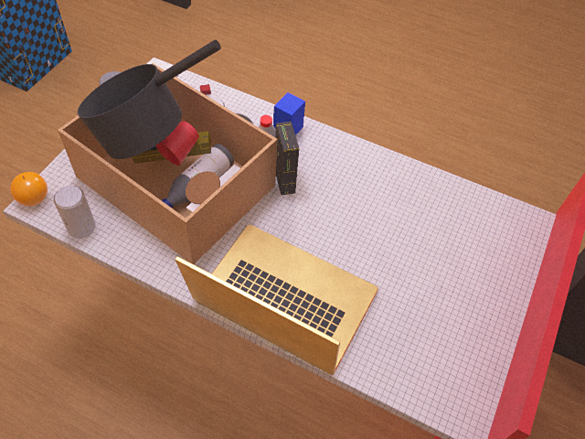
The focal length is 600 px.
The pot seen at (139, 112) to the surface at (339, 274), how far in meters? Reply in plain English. Straight-line distance, the pot seen at (139, 112) to the surface at (339, 274): 0.56 m.
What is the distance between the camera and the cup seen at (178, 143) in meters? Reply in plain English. The depth of the cup seen at (178, 143) is 1.37 m.
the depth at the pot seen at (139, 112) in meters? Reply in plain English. Measured from the camera, the pot seen at (139, 112) is 1.23 m away.
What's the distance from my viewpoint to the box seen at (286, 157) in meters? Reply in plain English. The z-distance from the camera to the box seen at (286, 157) is 1.36 m.
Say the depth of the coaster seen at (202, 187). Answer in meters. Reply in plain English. From the lens, the coaster seen at (202, 187) is about 1.35 m away.
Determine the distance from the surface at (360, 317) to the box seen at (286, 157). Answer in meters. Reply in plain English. The surface at (360, 317) and the box seen at (286, 157) are 0.39 m apart.
